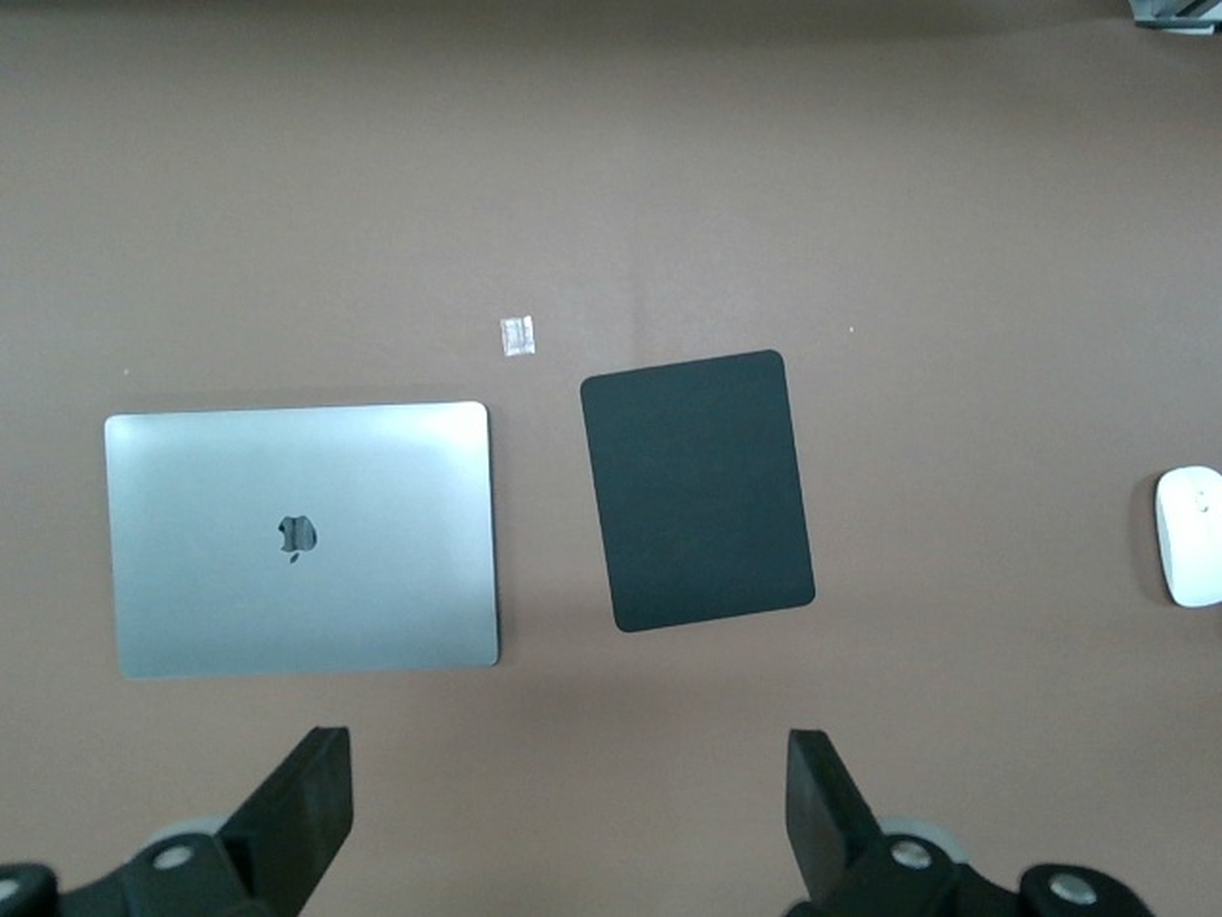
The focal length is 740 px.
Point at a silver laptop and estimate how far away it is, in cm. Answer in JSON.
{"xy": [302, 539], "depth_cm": 58.2}
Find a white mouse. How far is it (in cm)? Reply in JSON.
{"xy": [1190, 491], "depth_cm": 58.1}
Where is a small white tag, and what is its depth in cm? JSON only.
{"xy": [516, 329], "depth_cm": 58.7}
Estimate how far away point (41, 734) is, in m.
0.601
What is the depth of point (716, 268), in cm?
58.5
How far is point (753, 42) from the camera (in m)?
0.578
